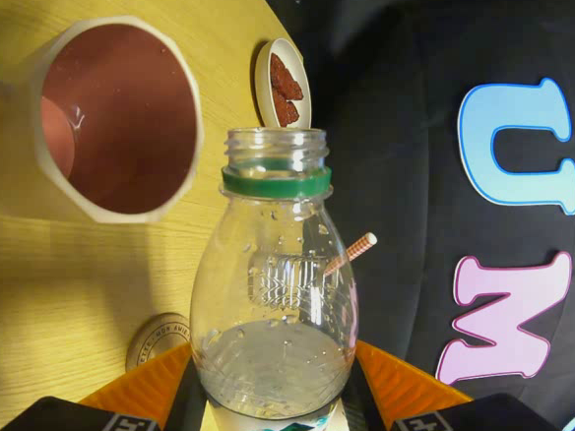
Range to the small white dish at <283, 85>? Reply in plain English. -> It's roughly 0.498m from the lens.
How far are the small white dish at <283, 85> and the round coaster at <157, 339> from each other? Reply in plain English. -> They're about 0.465m apart.
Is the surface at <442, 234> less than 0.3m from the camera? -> no
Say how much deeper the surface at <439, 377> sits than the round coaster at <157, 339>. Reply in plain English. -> Around 0.298m, I think.
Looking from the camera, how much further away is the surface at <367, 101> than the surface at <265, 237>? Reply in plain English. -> 0.520m farther.
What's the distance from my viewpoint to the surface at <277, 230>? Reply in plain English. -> The depth is 0.092m.
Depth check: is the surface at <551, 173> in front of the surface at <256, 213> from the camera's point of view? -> no
